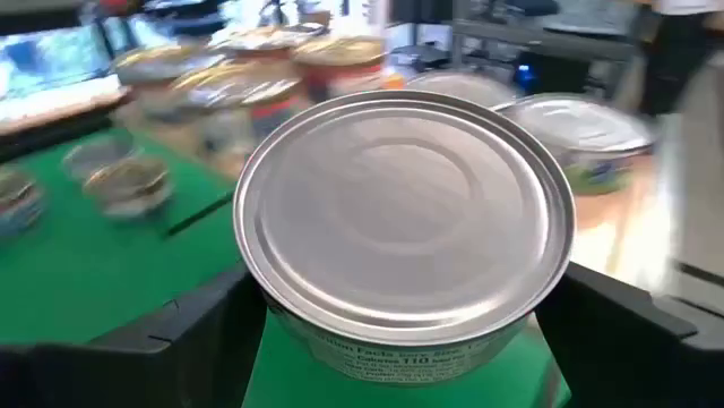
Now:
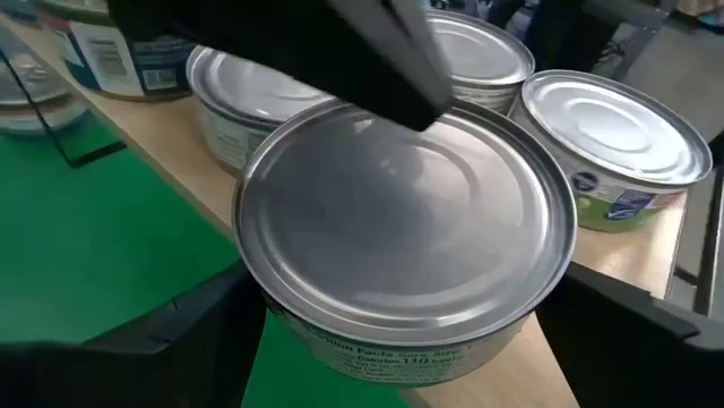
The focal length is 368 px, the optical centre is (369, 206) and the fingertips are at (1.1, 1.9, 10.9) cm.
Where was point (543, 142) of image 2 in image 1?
[536, 137]
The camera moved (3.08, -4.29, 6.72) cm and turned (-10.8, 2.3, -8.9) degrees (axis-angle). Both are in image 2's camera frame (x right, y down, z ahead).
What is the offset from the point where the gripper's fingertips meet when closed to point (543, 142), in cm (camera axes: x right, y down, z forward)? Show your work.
In image 1: (536, 137)
Lens distortion: small
Without the rotation = (536, 137) rotated by (10.8, -2.3, 8.9) degrees = (540, 91)
Disparity in y = 91 - 142 = -51 px
Pixels from centre = 91 - 206 = -115 px
Depth = (focal length · move down - pixels from centre · move ahead) / disparity = (368 · (-4.29) - (-115) · 6.72) / (-51) = (-1578.72 - (-772.8)) / (-51) = -805.92 / (-51) = 15.8 cm
Right of the camera = (x - centre x) · depth / focal length = (543 - 369) · 15.8 / 368 = 7.5 cm
Down from the camera = (y - centre y) · depth / focal length = (142 - 206) · 15.8 / 368 = -2.7 cm
Offset = (right, down, depth) - fingertips = (7.5, -2.7, 15.8) - (1.1, 1.9, 10.9) = (6.4, -4.6, 4.9) cm
Between the fingers? no
